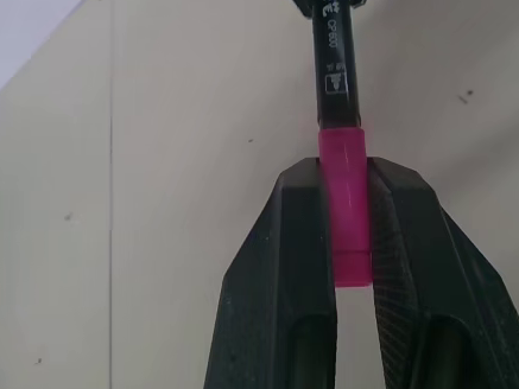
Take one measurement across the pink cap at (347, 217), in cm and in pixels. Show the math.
Physical size ≈ 3.2 cm
Endpoints: (341, 128), (352, 286)
Size in the image = √((352 − 341)² + (286 − 128)²) = 158 px
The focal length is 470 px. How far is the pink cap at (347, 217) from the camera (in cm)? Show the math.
Distance from the camera = focal length × physical size ÷ size in the image = 470 × 3.2 ÷ 158 = 9.5 cm
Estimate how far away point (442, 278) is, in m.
0.063
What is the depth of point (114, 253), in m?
0.275
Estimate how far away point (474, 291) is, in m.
0.063
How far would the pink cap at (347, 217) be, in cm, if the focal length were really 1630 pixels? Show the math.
Distance from the camera = focal length × physical size ÷ size in the image = 1630 × 3.2 ÷ 158 = 33.0 cm
